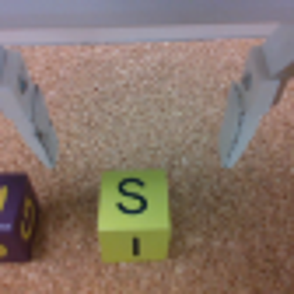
The small bright yellow plastic cube seen at (134, 218) measures thirty-three millimetres across.
Seen from the camera, the small bright yellow plastic cube seen at (134, 218) lies at a depth of one hundred seventy-four millimetres.
